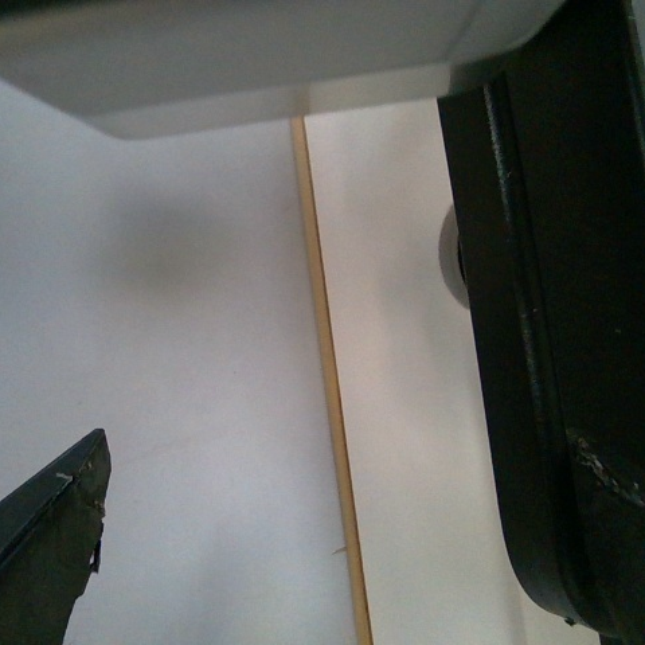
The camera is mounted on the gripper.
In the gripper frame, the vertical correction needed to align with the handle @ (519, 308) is 26 millimetres up.
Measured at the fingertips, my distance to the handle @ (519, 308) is 44 millimetres.
